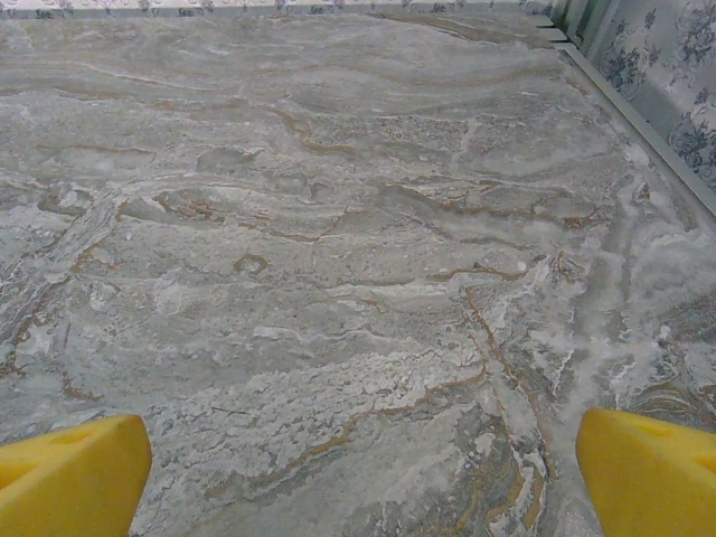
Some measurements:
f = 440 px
the surface at <91, 283> distance from viewpoint	18.7cm
camera depth of the surface at <495, 69>	31.8cm
distance between the surface at <557, 399> and the surface at <72, 162>	26.4cm
the surface at <72, 162> camera distance	23.5cm
